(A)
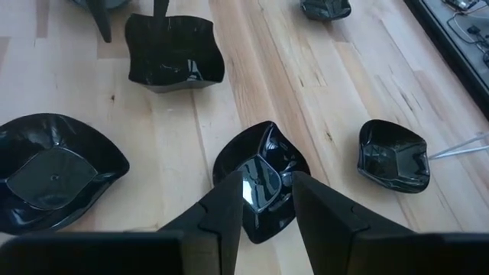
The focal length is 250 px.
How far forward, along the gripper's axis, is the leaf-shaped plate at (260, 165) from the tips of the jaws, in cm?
Approx. 10.4 centimetres
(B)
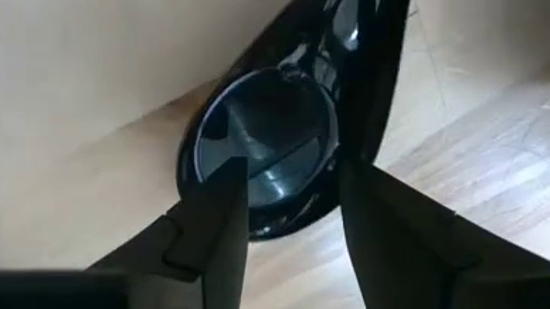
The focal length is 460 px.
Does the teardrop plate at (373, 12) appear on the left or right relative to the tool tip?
Right
